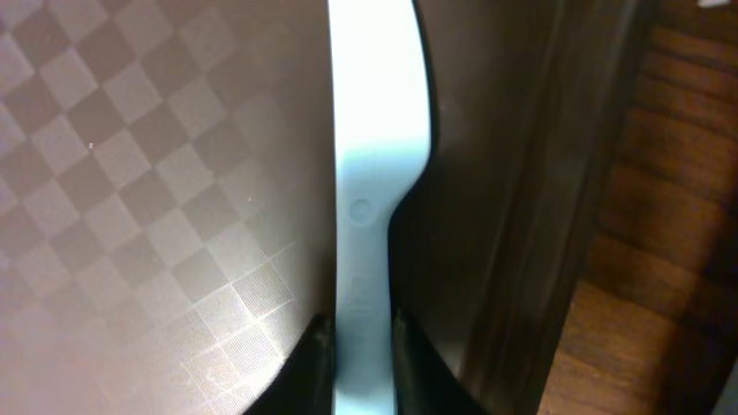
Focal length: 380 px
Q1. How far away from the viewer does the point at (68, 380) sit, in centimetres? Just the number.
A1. 10.6

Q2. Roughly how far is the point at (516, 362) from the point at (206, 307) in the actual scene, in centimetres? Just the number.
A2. 8.3

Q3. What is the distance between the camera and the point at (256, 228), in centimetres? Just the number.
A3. 9.9

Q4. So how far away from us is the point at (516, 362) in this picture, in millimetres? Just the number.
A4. 96

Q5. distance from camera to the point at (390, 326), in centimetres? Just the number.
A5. 9.4

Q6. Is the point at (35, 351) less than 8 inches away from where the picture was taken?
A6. Yes.

